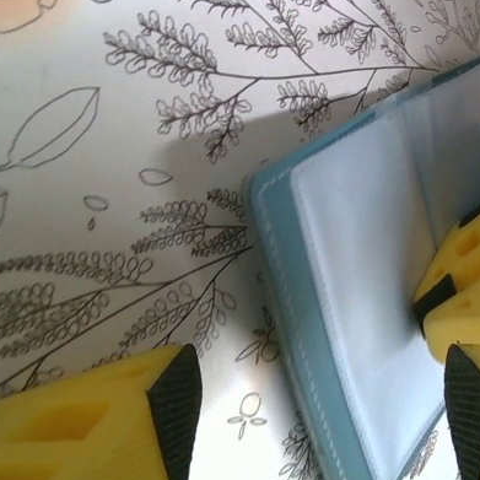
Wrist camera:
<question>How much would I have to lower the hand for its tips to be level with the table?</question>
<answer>2.6 centimeters.</answer>
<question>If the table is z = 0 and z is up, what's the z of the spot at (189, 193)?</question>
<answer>0.0 centimeters.</answer>
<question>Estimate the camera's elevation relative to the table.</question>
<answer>9.4 centimeters.</answer>
